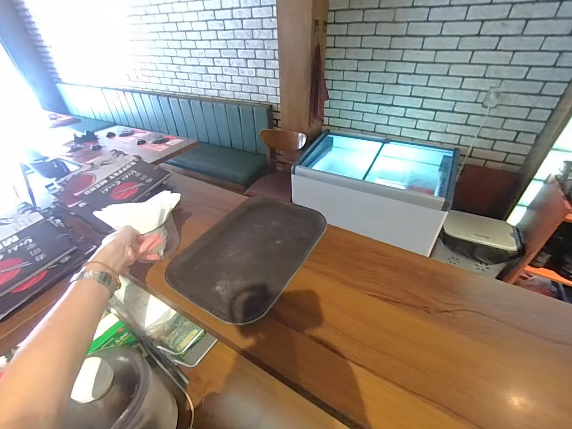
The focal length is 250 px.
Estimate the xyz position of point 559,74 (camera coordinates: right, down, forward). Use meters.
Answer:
(1.468, -0.753, 1.360)

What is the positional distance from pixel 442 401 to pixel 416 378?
3.7 cm

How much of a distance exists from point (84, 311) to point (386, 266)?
0.51 metres

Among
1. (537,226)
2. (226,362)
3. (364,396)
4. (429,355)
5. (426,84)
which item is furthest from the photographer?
(426,84)

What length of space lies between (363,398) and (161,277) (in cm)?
41.3

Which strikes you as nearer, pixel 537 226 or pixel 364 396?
pixel 364 396

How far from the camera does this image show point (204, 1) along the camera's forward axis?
219.4 centimetres

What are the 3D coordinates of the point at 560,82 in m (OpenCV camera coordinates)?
(1.490, -0.719, 1.376)

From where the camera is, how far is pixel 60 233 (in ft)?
1.88

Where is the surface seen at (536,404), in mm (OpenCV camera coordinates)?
(335, 255, 339)

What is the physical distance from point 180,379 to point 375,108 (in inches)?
80.05

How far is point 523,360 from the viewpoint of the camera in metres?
0.39

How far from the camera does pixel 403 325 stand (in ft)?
1.42

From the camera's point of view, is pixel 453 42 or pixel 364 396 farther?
pixel 453 42

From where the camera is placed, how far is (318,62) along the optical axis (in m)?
1.80

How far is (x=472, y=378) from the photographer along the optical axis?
0.37 metres

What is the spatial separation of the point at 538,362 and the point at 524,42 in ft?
5.89

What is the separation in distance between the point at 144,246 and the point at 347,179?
1496mm

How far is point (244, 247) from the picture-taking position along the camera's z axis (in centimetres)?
58.2

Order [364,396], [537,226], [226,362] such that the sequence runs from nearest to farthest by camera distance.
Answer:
[364,396], [226,362], [537,226]

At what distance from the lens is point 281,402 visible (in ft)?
2.02

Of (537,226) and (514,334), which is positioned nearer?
(514,334)

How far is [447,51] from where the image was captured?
155.1cm
